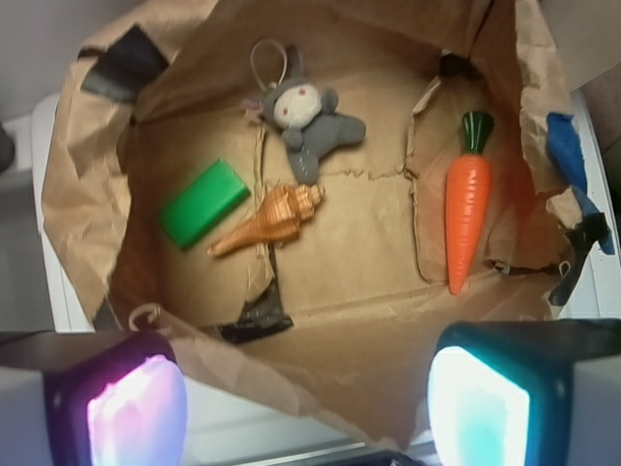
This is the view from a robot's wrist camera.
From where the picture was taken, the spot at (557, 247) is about 15.7 cm away.
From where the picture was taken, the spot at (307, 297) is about 23.7 cm away.
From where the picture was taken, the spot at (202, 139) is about 24.1 cm away.
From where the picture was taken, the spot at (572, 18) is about 22.0 cm away.
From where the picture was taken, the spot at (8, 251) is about 28.3 cm away.
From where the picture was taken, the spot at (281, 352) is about 21.5 cm away.
